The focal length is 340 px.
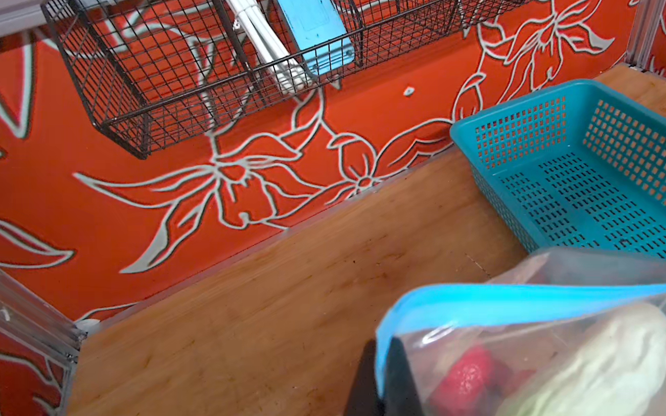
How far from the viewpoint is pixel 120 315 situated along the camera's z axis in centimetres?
62.2

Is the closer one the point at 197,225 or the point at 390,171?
the point at 197,225

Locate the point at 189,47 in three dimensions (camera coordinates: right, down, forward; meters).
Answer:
(-0.169, -0.183, 0.422)

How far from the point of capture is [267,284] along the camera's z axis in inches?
21.94

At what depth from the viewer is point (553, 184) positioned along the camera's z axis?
51.0 cm

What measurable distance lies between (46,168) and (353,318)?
0.42 metres

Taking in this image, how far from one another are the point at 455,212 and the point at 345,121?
226 mm

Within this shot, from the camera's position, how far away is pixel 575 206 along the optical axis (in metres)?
0.47

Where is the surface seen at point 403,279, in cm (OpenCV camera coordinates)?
(10.3, 9.1, 49.1)

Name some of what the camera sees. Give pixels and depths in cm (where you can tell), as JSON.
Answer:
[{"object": "teal perforated basket", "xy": [626, 162], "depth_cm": 46.0}, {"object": "blue zipper", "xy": [545, 293]}]

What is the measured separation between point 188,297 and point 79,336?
177mm

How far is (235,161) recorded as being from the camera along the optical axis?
54.1 cm

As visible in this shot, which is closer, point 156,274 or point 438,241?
point 438,241

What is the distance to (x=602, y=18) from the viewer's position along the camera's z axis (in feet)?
1.97

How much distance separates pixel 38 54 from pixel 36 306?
1.121 feet

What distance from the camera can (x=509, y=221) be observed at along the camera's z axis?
0.45 meters

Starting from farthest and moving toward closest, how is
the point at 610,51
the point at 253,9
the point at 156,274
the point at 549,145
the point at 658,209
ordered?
the point at 610,51 → the point at 156,274 → the point at 549,145 → the point at 658,209 → the point at 253,9

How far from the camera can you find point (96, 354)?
1.861 ft
